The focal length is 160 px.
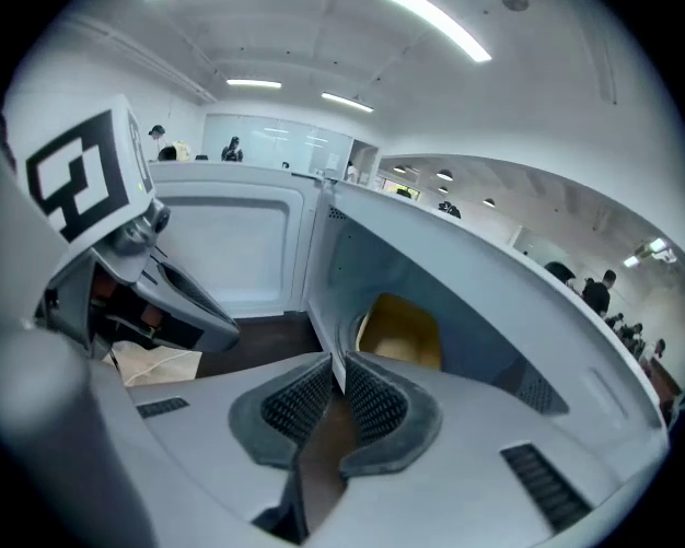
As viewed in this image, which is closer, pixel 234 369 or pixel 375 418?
pixel 375 418

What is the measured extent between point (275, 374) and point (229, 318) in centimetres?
9.5

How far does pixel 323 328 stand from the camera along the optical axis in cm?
25.6

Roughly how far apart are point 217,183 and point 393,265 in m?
0.37

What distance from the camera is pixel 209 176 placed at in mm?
139

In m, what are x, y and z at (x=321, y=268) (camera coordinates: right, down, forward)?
(-0.035, -0.009, 0.268)

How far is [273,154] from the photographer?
361.8 centimetres

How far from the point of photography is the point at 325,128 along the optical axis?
11.593ft

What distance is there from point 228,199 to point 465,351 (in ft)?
1.44

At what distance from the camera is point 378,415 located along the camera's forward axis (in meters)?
0.07

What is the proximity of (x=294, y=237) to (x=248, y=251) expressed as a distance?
0.07 metres

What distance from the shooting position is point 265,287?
0.866 ft

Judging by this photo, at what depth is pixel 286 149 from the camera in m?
3.62

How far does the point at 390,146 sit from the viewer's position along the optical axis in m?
3.87

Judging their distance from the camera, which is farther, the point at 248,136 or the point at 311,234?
the point at 248,136

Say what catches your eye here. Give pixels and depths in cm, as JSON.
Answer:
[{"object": "container", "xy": [403, 327], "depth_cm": 28.1}]

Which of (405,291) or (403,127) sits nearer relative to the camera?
(405,291)

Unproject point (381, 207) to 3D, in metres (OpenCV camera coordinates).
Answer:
(0.031, -0.054, 0.125)
